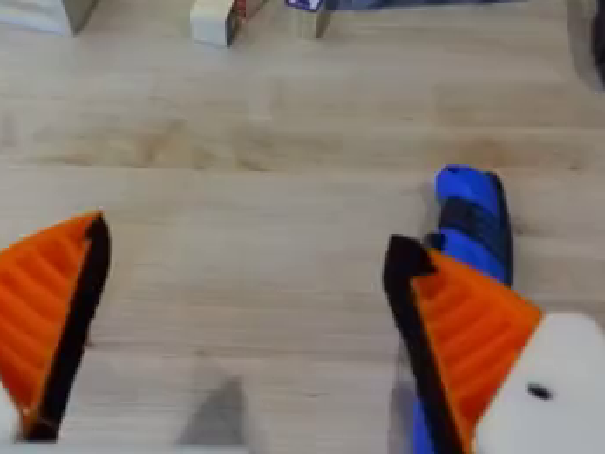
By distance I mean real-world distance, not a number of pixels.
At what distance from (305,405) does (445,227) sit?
14.0 cm

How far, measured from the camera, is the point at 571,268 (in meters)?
0.44

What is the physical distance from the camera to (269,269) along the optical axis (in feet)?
1.39

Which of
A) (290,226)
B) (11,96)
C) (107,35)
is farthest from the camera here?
(107,35)

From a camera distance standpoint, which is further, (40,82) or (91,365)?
(40,82)

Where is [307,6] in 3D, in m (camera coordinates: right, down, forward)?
(0.004, -0.174, 0.499)

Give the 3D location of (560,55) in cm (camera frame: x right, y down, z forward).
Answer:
(20.5, -13.8, 53.0)

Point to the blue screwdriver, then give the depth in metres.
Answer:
[468,240], 0.403 metres

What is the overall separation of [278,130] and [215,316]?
0.503 ft

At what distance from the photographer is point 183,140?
467 millimetres

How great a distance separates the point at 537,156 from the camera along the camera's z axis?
48.2 centimetres

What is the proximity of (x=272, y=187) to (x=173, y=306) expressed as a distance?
0.364ft

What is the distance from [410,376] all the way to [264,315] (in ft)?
0.32

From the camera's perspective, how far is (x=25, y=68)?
48.9 cm

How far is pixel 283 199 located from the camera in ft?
1.48

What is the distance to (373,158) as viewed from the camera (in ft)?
1.55

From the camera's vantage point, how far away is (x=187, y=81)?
49.4 centimetres

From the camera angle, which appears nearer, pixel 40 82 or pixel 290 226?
pixel 290 226
